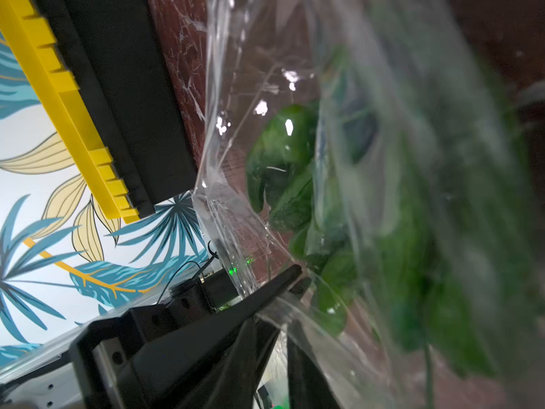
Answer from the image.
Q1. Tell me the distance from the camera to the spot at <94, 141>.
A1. Around 362 millimeters

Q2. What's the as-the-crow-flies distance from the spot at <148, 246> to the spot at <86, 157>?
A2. Around 376 millimeters

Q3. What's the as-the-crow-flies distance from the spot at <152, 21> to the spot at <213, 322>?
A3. Around 440 millimeters

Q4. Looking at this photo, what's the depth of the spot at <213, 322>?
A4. Around 105 millimeters

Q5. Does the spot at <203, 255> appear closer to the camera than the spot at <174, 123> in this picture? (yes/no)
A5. No

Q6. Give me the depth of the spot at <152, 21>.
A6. Around 358 millimeters

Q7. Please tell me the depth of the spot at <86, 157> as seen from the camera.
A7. Around 369 millimeters

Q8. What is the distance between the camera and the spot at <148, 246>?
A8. Around 687 millimeters

